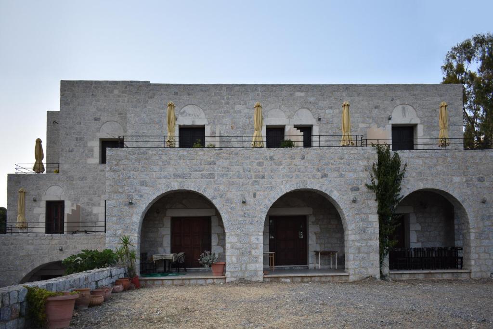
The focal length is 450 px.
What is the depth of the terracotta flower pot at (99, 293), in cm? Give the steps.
Opposite edges: (91, 293), (107, 293)
Physical span ≈ 35.2 cm
Span in the image = 107 − 91 = 16 px
Depth = focal length × physical span ÷ span in the image = 450 × 35.2 ÷ 16 = 990.0 cm
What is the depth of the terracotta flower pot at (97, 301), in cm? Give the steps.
Opposite edges: (90, 300), (104, 300)
Physical span ≈ 28.6 cm
Span in the image = 104 − 90 = 14 px
Depth = focal length × physical span ÷ span in the image = 450 × 28.6 ÷ 14 = 919.3 cm
